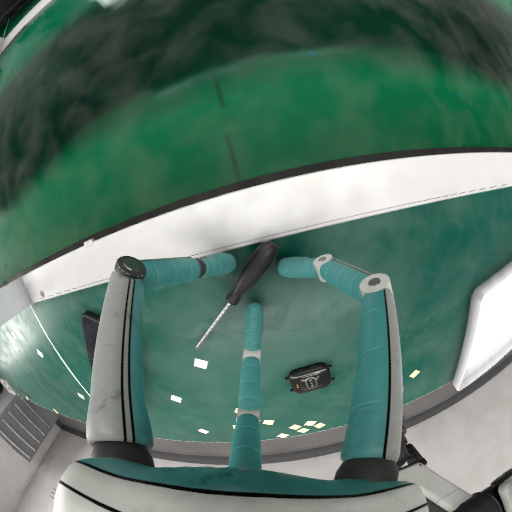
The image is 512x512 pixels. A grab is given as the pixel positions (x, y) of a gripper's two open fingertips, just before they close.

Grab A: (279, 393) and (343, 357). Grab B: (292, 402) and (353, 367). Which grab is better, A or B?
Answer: A

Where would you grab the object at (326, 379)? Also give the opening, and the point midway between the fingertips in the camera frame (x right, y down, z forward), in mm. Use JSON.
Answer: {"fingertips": [[302, 359], [315, 391]], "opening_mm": 60, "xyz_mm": [57, 129, 214]}

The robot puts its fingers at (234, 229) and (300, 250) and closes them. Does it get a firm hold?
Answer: Yes

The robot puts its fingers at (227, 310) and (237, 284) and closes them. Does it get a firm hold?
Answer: No

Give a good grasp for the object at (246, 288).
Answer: [[219, 266], [266, 295]]

